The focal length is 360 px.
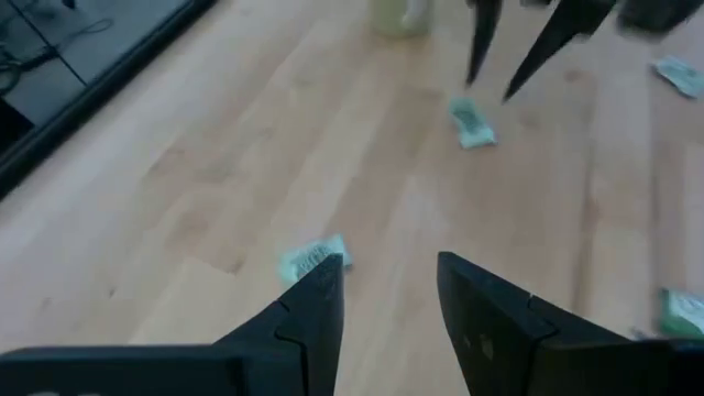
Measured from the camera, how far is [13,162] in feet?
1.114

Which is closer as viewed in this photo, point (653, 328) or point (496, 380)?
point (496, 380)

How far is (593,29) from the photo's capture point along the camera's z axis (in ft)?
0.802

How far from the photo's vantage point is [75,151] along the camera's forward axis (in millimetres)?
361

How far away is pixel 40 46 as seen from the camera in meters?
2.124

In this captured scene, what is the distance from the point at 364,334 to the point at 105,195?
0.884ft

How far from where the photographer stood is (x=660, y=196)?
0.926ft

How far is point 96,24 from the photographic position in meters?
2.195

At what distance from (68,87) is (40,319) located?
219.0 centimetres

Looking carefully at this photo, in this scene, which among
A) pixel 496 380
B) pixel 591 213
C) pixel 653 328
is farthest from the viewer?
pixel 591 213

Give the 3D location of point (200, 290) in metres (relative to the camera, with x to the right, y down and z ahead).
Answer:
(-0.116, 0.067, 0.267)

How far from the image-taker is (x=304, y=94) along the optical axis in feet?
1.247

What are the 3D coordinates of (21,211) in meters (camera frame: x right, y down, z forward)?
(-0.305, 0.009, 0.322)

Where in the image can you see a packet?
[314,260]

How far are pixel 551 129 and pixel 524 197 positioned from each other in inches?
3.40

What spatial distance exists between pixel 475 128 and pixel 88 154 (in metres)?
0.384

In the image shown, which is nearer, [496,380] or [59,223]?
[496,380]

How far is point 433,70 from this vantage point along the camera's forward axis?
1.263ft
